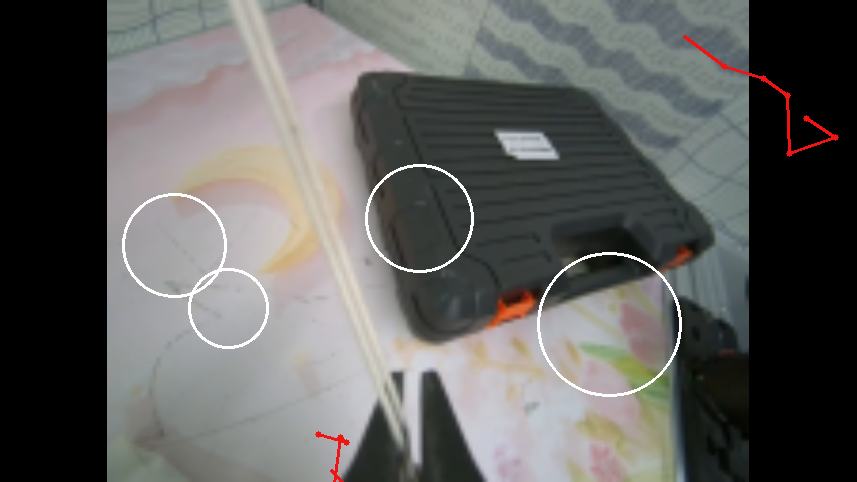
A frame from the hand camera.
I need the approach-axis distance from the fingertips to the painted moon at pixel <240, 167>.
0.223 metres
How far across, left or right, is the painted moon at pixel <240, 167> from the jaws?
left by 0.182 metres
